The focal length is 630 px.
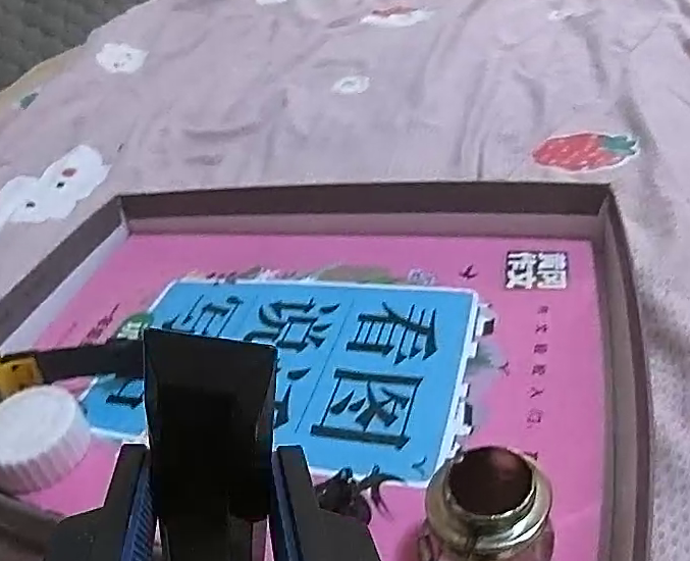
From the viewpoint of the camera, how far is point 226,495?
103mm

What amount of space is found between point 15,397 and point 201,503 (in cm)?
18.9

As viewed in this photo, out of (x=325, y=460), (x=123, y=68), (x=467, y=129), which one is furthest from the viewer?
(x=123, y=68)

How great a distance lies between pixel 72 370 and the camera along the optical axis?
26.9cm

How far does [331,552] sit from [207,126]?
0.50m

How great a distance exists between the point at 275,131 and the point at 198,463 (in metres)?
0.43

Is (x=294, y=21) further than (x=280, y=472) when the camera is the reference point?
Yes

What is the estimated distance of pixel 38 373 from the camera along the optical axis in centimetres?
26.4

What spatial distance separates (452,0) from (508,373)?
612 millimetres

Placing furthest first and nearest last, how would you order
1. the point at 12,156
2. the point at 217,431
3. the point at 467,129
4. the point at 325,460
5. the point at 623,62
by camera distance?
1. the point at 12,156
2. the point at 623,62
3. the point at 467,129
4. the point at 325,460
5. the point at 217,431

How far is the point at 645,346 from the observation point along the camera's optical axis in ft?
0.67

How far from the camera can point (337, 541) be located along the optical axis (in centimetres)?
9.1

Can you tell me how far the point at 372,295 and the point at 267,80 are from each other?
14.63 inches

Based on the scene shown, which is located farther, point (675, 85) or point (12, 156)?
point (12, 156)

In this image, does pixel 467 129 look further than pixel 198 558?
Yes

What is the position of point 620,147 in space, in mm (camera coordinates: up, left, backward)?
(89, -191, -394)

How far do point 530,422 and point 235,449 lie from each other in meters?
0.15

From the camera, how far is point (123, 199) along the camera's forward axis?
1.277 feet

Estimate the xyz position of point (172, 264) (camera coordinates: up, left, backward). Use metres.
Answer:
(0.009, 0.100, -0.359)

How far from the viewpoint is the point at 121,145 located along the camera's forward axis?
53.4 centimetres

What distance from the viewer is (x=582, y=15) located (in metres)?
0.61

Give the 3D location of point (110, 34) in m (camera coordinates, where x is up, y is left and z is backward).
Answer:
(0.360, 0.323, -0.811)

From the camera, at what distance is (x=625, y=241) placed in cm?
25.7
